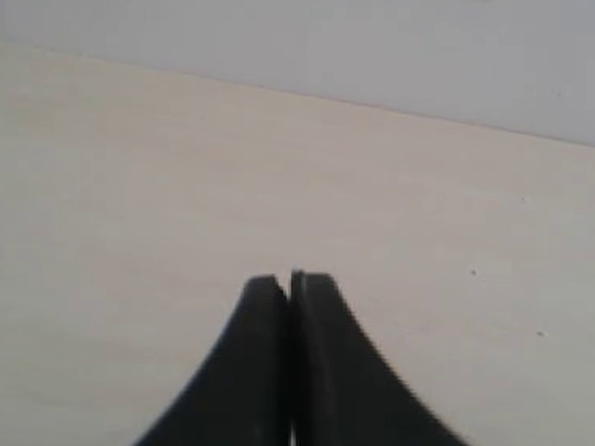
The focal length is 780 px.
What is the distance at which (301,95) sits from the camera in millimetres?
688

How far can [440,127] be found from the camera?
0.684 meters

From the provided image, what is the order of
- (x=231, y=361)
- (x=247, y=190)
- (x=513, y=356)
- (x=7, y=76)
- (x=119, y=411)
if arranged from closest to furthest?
(x=231, y=361) < (x=119, y=411) < (x=513, y=356) < (x=247, y=190) < (x=7, y=76)

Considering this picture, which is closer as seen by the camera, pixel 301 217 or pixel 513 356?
pixel 513 356

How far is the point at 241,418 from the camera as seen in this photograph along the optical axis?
81 millimetres

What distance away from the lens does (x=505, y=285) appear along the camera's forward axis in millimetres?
507

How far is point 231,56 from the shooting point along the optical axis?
2.184ft

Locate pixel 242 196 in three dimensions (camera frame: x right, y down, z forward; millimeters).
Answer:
(-38, -18, 539)

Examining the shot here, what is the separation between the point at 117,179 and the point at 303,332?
451 mm

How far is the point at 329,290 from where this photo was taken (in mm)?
109

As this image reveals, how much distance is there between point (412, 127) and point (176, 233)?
0.269 m

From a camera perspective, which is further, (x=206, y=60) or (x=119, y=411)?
(x=206, y=60)

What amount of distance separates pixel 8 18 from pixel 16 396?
0.399 meters

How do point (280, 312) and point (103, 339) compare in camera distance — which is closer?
point (280, 312)

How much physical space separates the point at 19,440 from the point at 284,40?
40.6 cm

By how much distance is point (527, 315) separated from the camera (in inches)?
19.18

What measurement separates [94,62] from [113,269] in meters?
0.286

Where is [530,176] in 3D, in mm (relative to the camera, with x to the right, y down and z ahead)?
(189, -38, 638)

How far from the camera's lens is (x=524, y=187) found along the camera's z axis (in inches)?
24.43

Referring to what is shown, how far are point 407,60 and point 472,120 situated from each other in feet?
0.279

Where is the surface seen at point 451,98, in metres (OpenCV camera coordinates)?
(0.136, -0.109, 0.683)

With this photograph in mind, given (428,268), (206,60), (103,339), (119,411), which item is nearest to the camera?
(119,411)

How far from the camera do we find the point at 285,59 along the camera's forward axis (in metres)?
0.665
